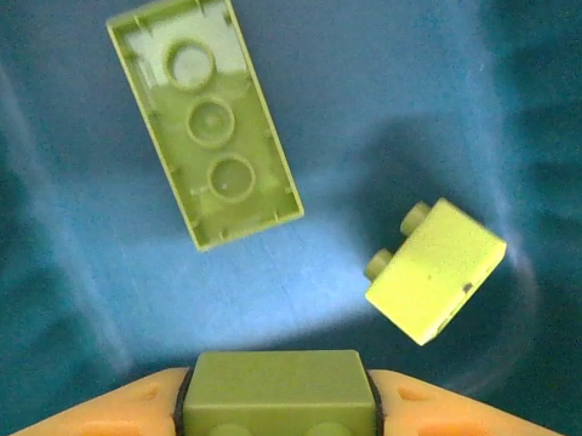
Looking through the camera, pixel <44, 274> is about 5.4 in away.
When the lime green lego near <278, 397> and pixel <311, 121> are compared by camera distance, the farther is pixel <311, 121>.
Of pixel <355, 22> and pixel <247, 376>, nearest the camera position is pixel <247, 376>.
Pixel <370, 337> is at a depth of 6.0 in.
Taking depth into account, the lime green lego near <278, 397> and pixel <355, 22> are 4.1 in apart.
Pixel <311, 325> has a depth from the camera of 5.9 in.
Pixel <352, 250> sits 5.7 in from the camera.
